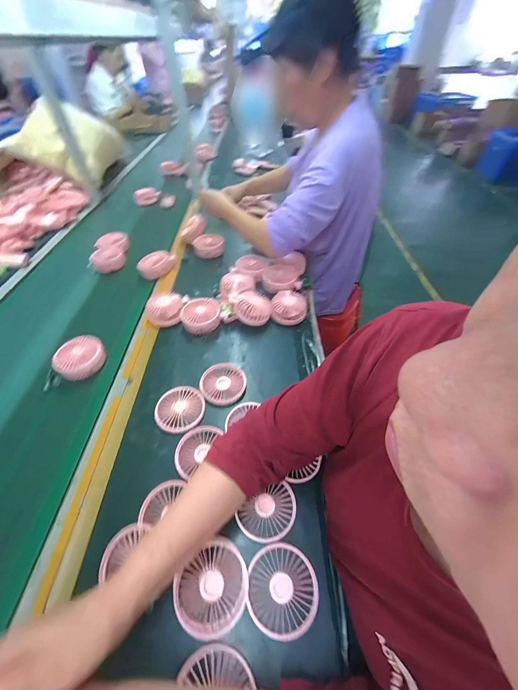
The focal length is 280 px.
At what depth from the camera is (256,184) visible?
1022 millimetres

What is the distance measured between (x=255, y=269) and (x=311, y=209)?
0.198 meters

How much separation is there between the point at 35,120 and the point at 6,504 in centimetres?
123.5

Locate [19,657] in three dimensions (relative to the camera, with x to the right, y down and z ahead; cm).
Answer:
(-16.8, 22.0, 19.5)

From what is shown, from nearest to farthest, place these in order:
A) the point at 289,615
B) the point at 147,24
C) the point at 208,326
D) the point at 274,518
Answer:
the point at 289,615 → the point at 274,518 → the point at 208,326 → the point at 147,24

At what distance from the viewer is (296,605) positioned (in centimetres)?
34.0

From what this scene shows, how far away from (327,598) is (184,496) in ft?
0.731

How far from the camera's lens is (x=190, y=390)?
0.535 metres

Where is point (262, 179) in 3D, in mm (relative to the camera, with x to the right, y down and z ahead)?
(14, -597, 1004)

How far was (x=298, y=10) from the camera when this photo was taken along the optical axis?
55.1 centimetres

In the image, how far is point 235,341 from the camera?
24.80 inches

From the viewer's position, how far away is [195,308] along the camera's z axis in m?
0.631

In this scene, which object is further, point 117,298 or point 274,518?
point 117,298

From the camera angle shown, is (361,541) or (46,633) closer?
(46,633)

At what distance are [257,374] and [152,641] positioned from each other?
1.309ft

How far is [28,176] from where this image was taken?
46.45 inches

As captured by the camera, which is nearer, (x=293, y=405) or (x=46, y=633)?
(x=46, y=633)

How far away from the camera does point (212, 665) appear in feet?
0.991

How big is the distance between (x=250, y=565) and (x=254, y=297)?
0.496 meters

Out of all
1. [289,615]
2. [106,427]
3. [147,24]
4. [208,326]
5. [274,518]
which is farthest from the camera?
[147,24]

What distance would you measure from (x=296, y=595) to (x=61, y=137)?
1.522 metres

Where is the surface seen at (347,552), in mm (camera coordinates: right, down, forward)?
(94, 221, 296)

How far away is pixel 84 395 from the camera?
0.652 m
